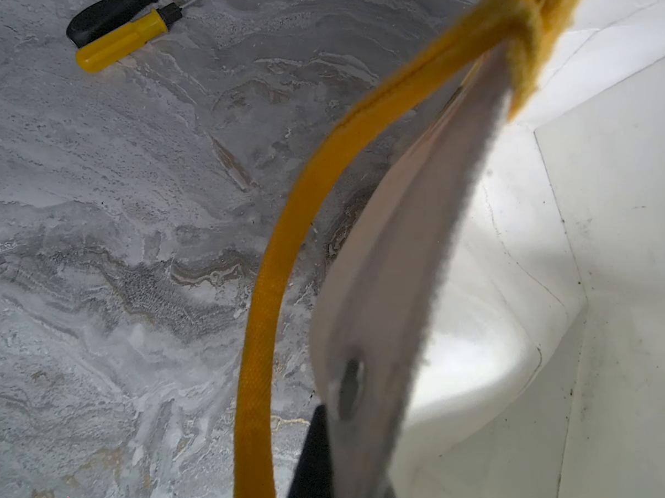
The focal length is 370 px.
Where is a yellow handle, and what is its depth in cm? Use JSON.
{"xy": [129, 37], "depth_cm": 30.1}
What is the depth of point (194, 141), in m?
0.306
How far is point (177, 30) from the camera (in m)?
0.321
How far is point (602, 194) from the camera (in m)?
0.261
